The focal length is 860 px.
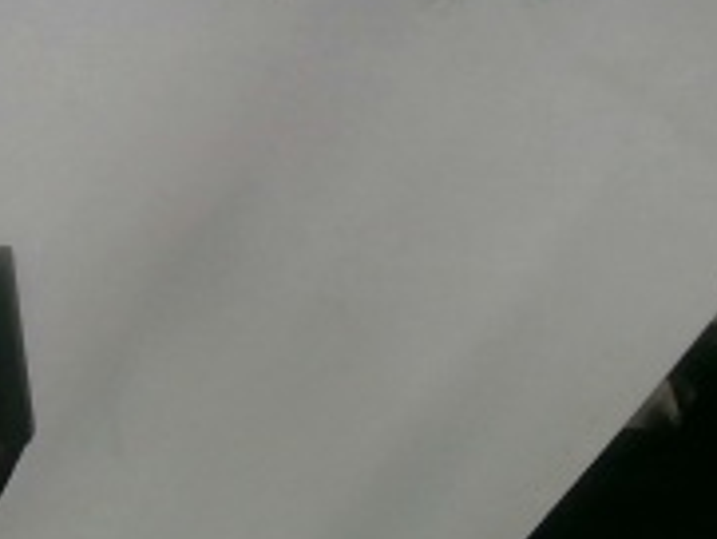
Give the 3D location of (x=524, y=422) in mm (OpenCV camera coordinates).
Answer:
(53, 48, 280)

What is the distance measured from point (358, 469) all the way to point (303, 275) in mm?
67

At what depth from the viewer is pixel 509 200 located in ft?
0.836

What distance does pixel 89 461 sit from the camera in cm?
24.5

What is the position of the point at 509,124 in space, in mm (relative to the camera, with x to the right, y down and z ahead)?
(43, -42, 247)

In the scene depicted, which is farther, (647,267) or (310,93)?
(647,267)

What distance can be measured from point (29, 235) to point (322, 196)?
79 millimetres

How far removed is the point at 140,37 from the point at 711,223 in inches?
7.17

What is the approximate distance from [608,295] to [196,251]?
129 mm

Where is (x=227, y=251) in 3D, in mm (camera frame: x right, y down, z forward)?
(-37, -5, 237)

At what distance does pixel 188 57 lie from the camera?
218 mm

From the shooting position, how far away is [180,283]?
0.236 m

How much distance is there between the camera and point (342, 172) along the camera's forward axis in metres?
0.239

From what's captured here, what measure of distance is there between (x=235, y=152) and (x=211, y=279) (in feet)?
0.119

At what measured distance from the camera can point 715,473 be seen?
0.489m

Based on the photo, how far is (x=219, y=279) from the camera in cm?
23.9

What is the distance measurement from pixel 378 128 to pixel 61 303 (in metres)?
0.099

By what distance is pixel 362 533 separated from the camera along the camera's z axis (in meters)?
0.277

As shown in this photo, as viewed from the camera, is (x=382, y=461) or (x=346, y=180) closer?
(x=346, y=180)

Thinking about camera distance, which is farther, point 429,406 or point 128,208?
point 429,406

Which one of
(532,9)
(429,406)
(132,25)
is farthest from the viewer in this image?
(429,406)

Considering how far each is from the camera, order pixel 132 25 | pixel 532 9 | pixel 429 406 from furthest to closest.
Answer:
pixel 429 406 → pixel 532 9 → pixel 132 25

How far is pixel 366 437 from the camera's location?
0.267 meters
